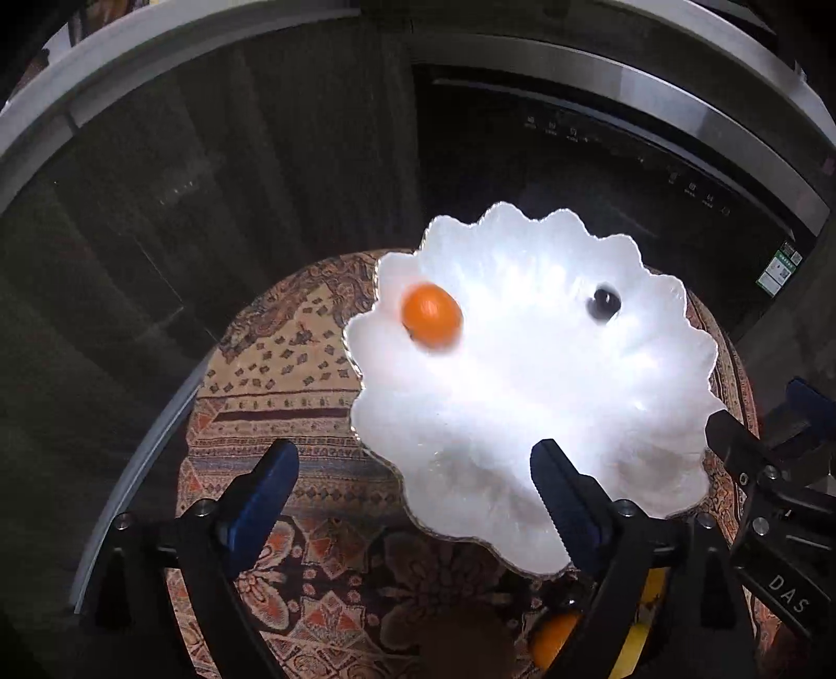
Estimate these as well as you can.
Let me check the distance from the small orange fruit at <432, 315> to the white scalloped dish at <653, 470>. Roughly is fine. Reply in plain English. Answer: From the small orange fruit at <432, 315> to the white scalloped dish it is 202 mm.
Give your best guess for how wide the small orange fruit at <432, 315> is. Roughly is fine. Reply in plain English. Answer: The width across the small orange fruit at <432, 315> works out to 49 mm.
Next, the distance between the patterned cloth at <293, 366> and the dark round fruit at <604, 302>. Roughly is fine. Reply in plain English. Answer: The patterned cloth and the dark round fruit at <604, 302> are 280 mm apart.
